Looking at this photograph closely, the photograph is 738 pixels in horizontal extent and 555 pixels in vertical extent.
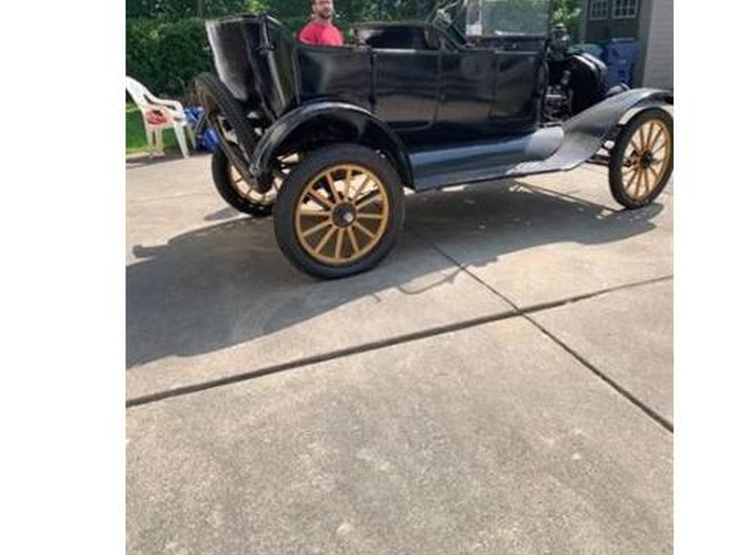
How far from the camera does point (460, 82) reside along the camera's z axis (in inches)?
155

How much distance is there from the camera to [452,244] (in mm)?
3871

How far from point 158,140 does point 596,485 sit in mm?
6755

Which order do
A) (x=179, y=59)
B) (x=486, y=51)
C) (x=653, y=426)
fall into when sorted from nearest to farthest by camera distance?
(x=653, y=426)
(x=486, y=51)
(x=179, y=59)

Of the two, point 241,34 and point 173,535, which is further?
point 241,34

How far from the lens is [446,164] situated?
12.6ft

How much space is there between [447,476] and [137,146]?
7.19 metres

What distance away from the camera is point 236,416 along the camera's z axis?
2230 millimetres

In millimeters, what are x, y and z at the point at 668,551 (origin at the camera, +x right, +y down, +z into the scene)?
(793, 723, 1575)

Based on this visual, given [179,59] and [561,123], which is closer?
[561,123]

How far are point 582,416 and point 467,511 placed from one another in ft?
2.10

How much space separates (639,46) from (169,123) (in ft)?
34.9

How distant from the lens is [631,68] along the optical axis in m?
12.7

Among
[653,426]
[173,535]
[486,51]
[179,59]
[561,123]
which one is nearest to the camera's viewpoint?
[173,535]

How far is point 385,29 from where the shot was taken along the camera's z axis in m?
4.14

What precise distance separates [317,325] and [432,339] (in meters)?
0.56

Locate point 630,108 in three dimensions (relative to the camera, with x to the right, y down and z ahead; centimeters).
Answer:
(189, -122, 414)

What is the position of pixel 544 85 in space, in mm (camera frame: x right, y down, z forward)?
(1329, -1457, 4365)

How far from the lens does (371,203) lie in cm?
344

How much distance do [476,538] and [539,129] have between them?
3505 millimetres

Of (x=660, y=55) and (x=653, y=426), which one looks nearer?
(x=653, y=426)

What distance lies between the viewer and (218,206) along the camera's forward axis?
503 cm

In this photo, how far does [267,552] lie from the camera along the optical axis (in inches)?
65.0
